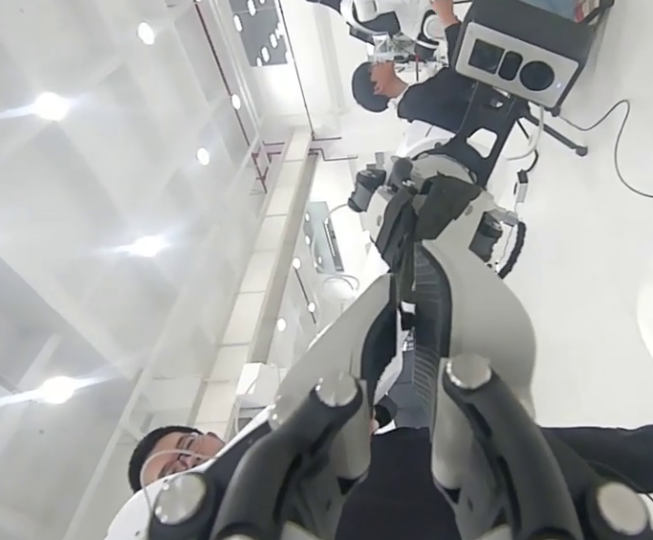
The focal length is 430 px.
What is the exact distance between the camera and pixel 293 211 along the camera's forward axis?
639.7 centimetres

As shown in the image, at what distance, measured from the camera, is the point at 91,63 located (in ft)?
15.664

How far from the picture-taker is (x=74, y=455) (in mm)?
4458

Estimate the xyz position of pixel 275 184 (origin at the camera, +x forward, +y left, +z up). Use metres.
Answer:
(6.759, 0.691, 1.306)

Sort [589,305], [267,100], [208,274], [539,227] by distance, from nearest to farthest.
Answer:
[589,305] < [539,227] < [208,274] < [267,100]

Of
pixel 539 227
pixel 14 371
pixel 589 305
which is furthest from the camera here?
pixel 14 371

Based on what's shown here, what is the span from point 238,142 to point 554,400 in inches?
220.69

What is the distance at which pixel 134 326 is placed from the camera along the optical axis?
5028 mm

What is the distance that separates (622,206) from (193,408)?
16.687ft

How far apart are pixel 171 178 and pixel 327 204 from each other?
7.127ft

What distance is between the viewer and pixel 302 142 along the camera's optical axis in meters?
6.877

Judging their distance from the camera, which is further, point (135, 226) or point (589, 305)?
point (135, 226)

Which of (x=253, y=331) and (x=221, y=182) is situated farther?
(x=221, y=182)

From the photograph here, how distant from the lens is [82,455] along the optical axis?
4.528 metres

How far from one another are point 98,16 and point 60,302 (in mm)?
2887

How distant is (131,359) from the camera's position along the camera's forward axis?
4.964 meters

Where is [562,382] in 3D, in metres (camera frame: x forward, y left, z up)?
(2.649, -1.615, -0.768)

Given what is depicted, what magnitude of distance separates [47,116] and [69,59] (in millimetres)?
657

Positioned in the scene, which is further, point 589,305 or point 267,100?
point 267,100

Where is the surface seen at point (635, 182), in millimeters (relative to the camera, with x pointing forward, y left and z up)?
(1560, -1281, 363)

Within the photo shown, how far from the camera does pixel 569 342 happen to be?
2454 mm

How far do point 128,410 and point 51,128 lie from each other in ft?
9.293

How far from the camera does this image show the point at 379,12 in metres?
2.356
